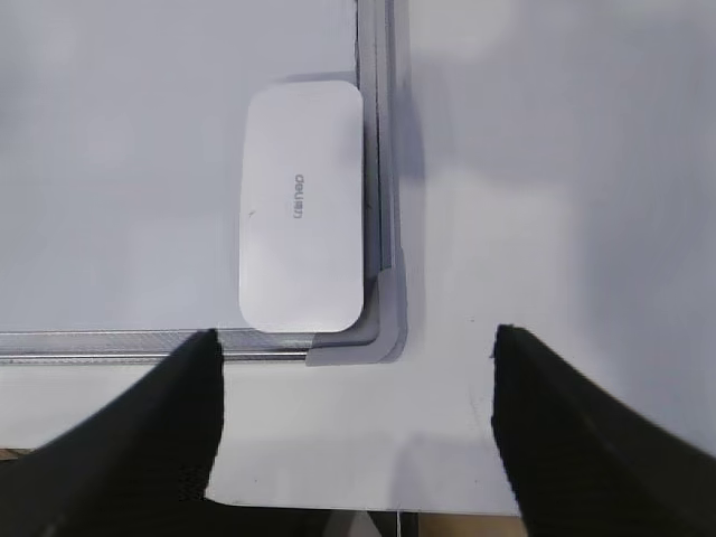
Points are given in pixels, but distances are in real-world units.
(1) Say how far pixel (251, 413) is from pixel (336, 318). Tell me briefly.
Solution: Straight line: 8.0 cm.
(2) what is distance of the blackboard seen at (386, 203) to the camera
Tell me briefly.
Solution: Around 29.7 cm.
(3) how far pixel (351, 36) from pixel (228, 420)
Tell me briefly.
Solution: 23.0 cm or so.
(4) What depth does the camera see pixel (228, 420) at? Tell me briefly.
Solution: Maybe 29.6 cm.
(5) Need depth of pixel (351, 36) from the camera. Answer in a sentence.
Solution: I'd say 32.7 cm.
